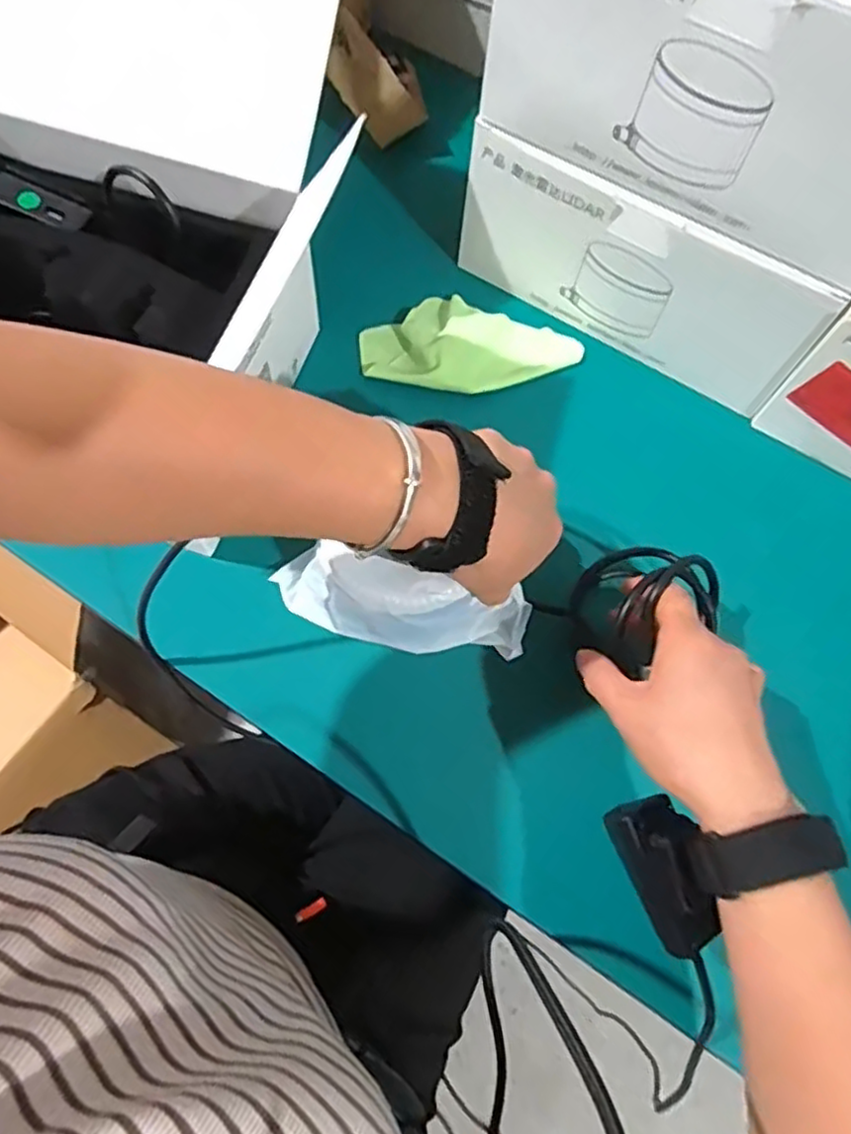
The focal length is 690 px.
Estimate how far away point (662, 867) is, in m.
0.32
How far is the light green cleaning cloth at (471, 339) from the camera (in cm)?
52.7
